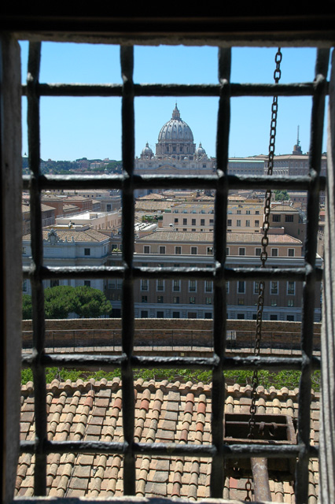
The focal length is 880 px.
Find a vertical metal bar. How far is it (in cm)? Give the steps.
Location: (36, 276)
Edge pixels: (33, 42), (42, 493)
Size in pixels = √((42 − 33)² + (493 − 42)²) = 451 px
Real size ≈ 110.2 cm
Distance = focal length × real size ÷ size in pixels = 880 × 110.2 ÷ 451 = 215.0 cm
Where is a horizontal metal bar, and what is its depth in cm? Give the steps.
Location: (176, 183)
Edge pixels: (23, 180), (325, 183)
Size in pixels = √((325 − 23)² + (183 − 180)²) = 302 px
Real size ≈ 72.8 cm
Distance = focal length × real size ÷ size in pixels = 880 × 72.8 ÷ 302 = 212.1 cm
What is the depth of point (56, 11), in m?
1.972
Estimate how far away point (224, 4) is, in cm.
195.1
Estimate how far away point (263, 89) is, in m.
2.104
